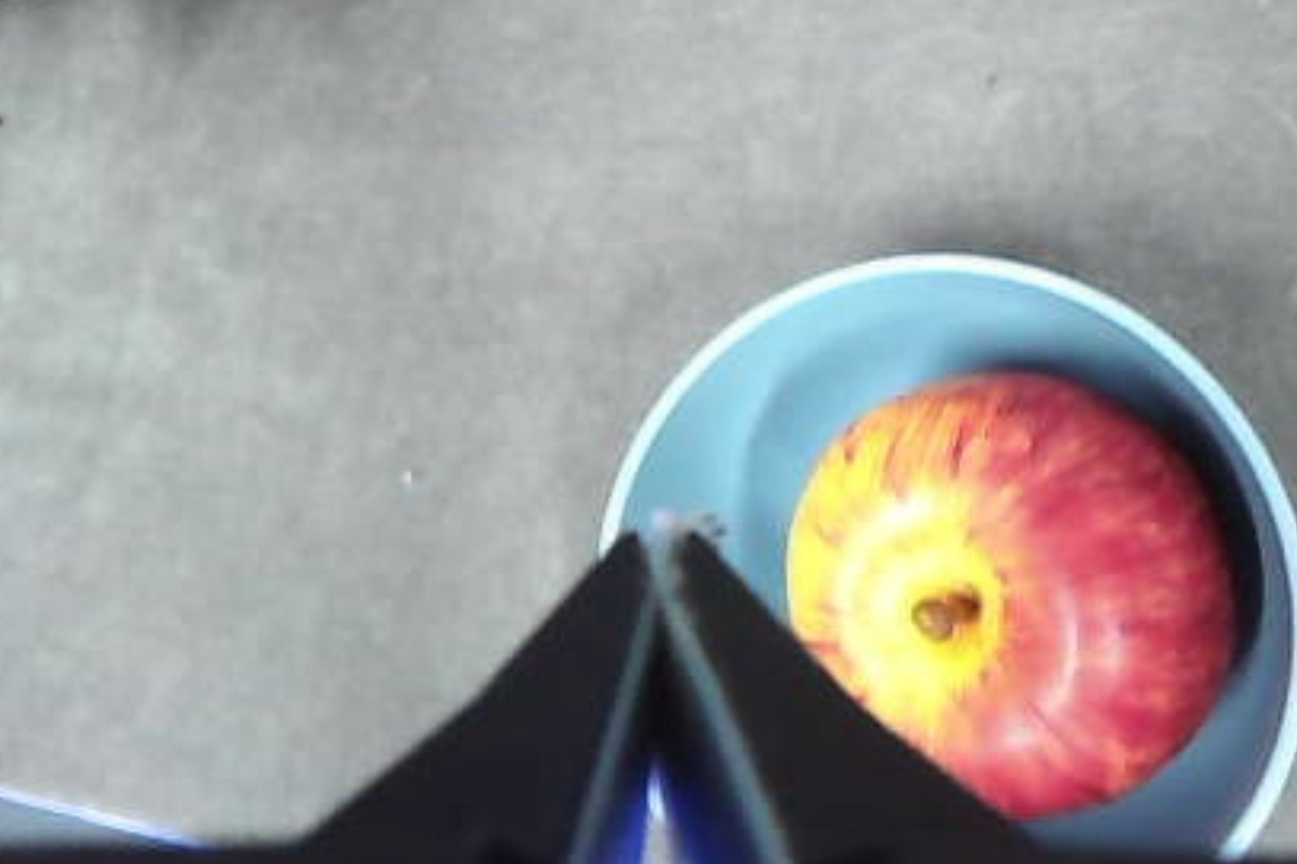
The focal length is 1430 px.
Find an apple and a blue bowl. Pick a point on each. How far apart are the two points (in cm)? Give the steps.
Apple: pixel (1011, 588), depth ~ 22.6 cm
Blue bowl: pixel (728, 444), depth ~ 28.6 cm
Difference across the image ~ 4.5 cm
Depth difference = 28.6 - 22.6 = 6.0 cm
Total distance = sqrt(difference across the image**2 + depth difference**2) = sqrt(4.5**2 + 6.0**2) = 7.5 cm
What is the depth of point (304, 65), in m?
0.389
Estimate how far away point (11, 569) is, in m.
0.391
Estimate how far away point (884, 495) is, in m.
0.237
